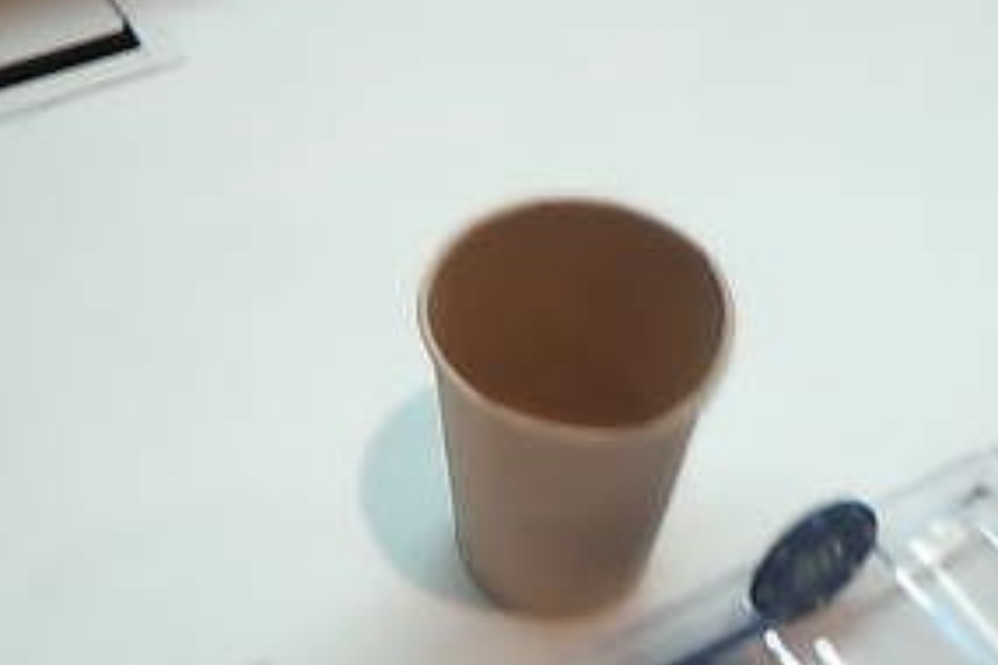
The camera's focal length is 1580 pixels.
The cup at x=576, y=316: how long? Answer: 4.0 inches
